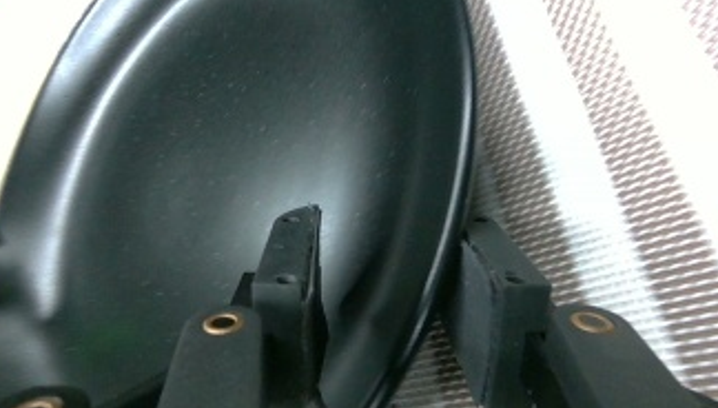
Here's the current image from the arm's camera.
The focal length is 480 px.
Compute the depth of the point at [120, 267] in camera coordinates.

roughly 17.9 cm

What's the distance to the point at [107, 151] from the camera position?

roughly 20.7 cm

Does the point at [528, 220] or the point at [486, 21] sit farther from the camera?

the point at [486, 21]

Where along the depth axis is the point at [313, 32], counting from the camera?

roughly 15.6 cm

